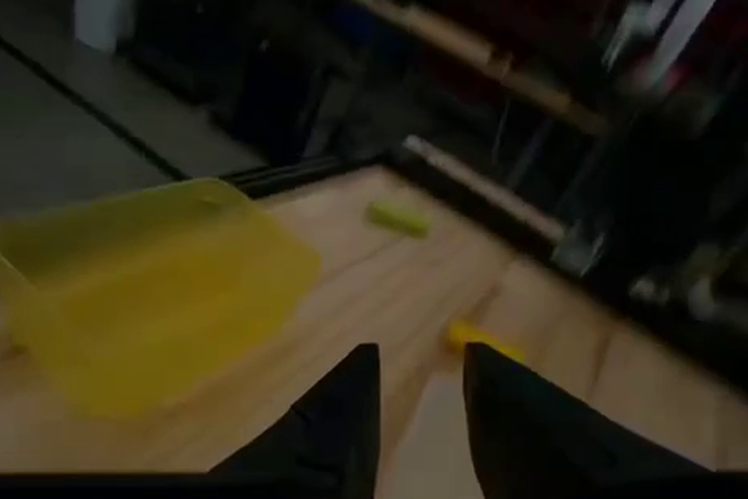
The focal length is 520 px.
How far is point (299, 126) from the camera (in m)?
2.428
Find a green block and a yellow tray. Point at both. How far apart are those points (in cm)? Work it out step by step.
Green block: at (397, 222), depth ≈ 63.2 cm
Yellow tray: at (149, 290), depth ≈ 38.3 cm
Offset across the image ≈ 21.1 cm
Depth offset = 63.2 − 38.3 = 24.9 cm
Total distance = √(offset across the image² + depth offset²) = √(21.1² + 24.9²) = 32.6 cm
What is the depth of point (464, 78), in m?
3.273
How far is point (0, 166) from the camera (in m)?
1.654
